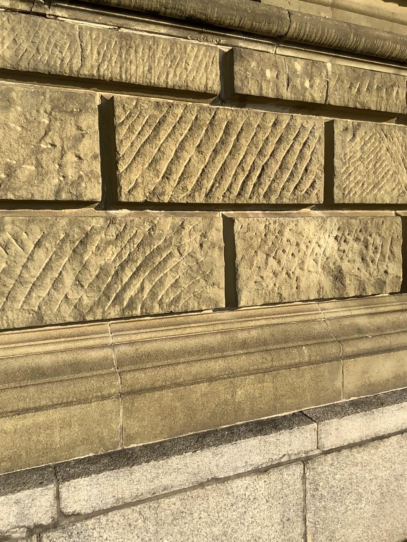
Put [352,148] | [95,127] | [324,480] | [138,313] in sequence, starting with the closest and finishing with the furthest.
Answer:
[95,127] < [138,313] < [324,480] < [352,148]

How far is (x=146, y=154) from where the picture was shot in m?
1.96

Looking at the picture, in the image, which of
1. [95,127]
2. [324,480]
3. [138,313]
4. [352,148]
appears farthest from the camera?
[352,148]

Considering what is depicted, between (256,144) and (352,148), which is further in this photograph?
(352,148)

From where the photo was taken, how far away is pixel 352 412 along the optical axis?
87.9 inches

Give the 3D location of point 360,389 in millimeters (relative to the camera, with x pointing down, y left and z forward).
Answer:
(670, -847, 2418)

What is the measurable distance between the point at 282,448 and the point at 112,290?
105 cm

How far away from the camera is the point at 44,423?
1.74 meters

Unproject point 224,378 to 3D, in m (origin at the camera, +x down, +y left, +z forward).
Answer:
(0.53, -0.10, 2.08)

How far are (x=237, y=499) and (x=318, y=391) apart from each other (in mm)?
671

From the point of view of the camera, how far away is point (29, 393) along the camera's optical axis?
174 centimetres

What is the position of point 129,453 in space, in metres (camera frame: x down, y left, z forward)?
(0.75, 0.29, 1.78)

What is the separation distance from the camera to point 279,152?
224 centimetres

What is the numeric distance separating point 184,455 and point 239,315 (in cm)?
72

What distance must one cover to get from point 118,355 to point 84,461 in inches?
17.0

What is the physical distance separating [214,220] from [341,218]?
2.59ft

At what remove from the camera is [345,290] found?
2512 millimetres

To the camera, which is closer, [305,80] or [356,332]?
[305,80]

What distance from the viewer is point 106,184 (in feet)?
6.48

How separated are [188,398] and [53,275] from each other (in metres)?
0.79

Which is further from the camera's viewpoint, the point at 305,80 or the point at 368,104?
the point at 368,104

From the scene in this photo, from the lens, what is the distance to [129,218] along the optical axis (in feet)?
6.42

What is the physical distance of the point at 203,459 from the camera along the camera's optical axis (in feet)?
6.19
